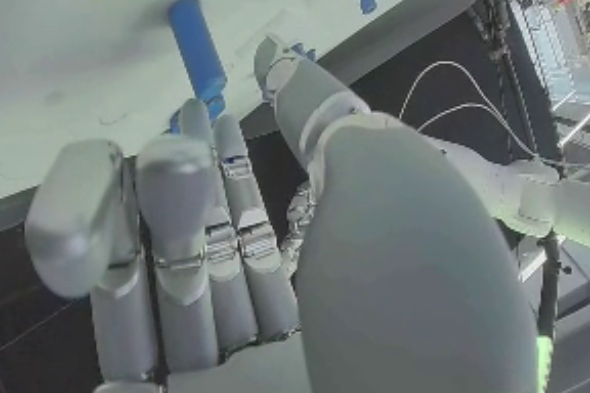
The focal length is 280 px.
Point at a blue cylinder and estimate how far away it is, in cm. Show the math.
Location: (197, 52)
Edge pixels: (180, 1), (215, 97)
Apparent size = sqrt((215 - 180)^2 + (97 - 1)^2) = 102 px
Real size ≈ 4.4 cm
Distance = focal length * real size / apparent size = 280 * 4.4 / 102 = 12.1 cm
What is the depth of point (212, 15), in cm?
14.9
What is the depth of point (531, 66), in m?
1.172
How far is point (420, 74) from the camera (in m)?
0.671
